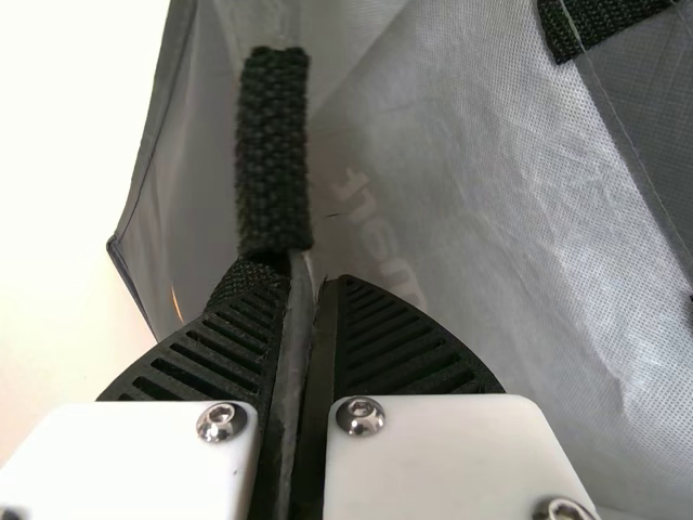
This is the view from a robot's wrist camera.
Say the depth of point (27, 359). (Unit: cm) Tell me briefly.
The scene depth at point (27, 359) is 34.6 cm.
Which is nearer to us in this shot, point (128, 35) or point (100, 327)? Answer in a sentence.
Out of point (128, 35) and point (100, 327), closest to the camera is point (100, 327).
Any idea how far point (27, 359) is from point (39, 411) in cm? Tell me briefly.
Point (27, 359) and point (39, 411) are 4.3 cm apart.
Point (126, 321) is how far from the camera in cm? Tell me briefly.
The distance between the lens and point (126, 321) is 38.9 cm.
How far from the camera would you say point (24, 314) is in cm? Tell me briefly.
Along the camera's viewing axis, point (24, 314) is 35.2 cm out.
